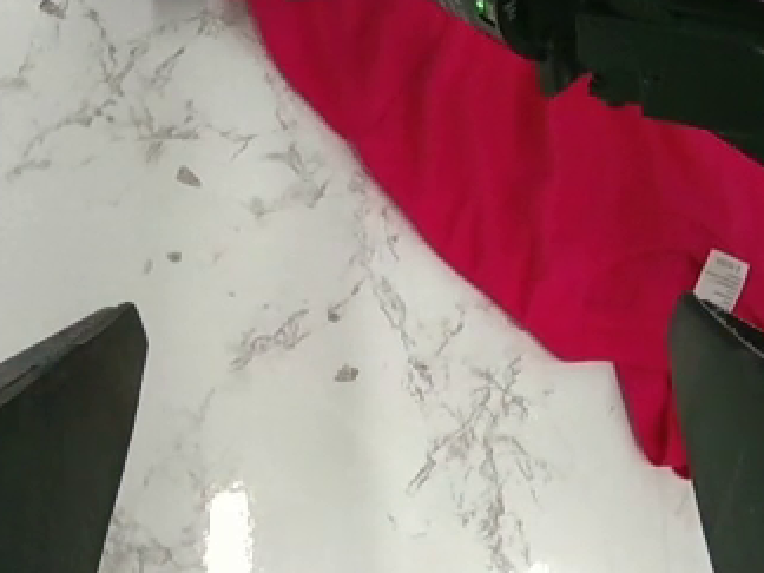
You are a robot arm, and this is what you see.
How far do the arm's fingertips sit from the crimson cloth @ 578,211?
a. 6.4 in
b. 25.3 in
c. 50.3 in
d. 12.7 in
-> d
